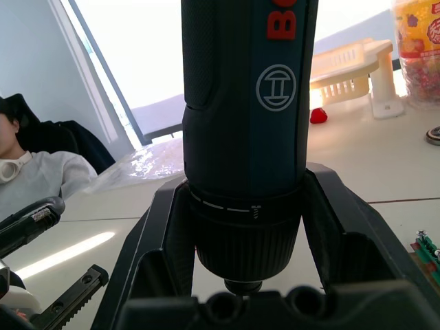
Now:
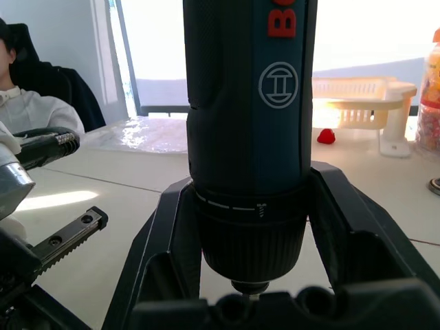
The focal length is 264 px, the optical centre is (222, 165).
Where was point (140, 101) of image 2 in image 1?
[141, 130]
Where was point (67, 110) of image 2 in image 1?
[76, 160]
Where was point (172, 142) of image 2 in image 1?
[175, 163]
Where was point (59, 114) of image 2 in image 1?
[70, 165]
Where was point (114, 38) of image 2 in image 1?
[101, 81]
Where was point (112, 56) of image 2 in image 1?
[103, 97]
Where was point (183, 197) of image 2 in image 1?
on the gripper
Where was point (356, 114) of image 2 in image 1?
[338, 87]
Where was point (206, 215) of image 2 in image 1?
on the gripper
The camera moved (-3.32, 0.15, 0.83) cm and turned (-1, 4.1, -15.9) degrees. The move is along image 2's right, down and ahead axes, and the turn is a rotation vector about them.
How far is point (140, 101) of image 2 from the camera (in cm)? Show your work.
Match in image 1: (141, 130)
Lens distortion: small
With the camera's turn undone = (141, 130) rotated by (1, -4.1, 15.9) degrees = (134, 100)
Shift in x = 134 − 140 = -6 px, too small to triangulate
Depth ≈ 112.3 cm
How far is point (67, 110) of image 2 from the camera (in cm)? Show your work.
Match in image 1: (76, 160)
Lens distortion: small
With the camera's turn undone = (76, 160) rotated by (1, -4.1, 15.9) degrees = (58, 111)
Shift in x = 58 − 67 = -9 px, too small to triangulate
Depth ≈ 96.0 cm
